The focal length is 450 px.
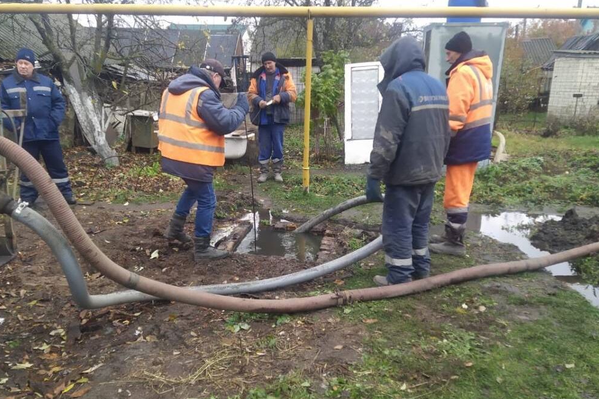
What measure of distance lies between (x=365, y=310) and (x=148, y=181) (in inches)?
225

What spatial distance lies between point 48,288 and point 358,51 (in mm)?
16329

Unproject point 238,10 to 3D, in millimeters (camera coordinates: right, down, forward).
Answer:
(-643, -1970, 4772)

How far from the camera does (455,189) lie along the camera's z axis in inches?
176

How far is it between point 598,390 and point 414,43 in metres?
2.62

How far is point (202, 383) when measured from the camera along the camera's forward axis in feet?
8.26

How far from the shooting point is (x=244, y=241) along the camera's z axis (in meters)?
5.27

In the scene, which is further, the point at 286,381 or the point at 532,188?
the point at 532,188

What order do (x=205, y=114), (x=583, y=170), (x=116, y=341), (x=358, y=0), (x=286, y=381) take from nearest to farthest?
(x=286, y=381)
(x=116, y=341)
(x=205, y=114)
(x=583, y=170)
(x=358, y=0)

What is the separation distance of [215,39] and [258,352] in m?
32.7

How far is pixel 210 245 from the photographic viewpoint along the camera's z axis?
4.60 m

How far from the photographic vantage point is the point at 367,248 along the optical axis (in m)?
4.17

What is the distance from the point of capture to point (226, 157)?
9356 millimetres

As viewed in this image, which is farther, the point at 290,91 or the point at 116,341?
the point at 290,91

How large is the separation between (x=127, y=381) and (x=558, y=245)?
445 centimetres

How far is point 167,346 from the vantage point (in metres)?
2.93

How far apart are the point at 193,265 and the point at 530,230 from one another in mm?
3999

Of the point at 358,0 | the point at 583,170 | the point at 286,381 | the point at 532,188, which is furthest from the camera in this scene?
the point at 358,0

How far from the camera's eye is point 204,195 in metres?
4.25

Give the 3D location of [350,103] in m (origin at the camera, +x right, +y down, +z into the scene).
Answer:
(1.00, -1.90, 9.11)

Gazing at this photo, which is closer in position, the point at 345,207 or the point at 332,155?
the point at 345,207

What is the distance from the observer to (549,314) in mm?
3432

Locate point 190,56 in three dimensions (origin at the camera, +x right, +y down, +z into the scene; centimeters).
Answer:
(-268, -353, 1117)
